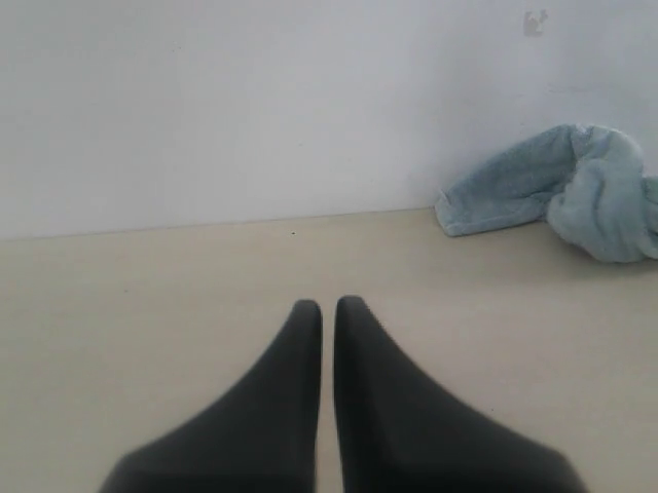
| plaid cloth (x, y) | not found |
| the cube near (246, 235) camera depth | not in the image |
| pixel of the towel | (576, 190) |
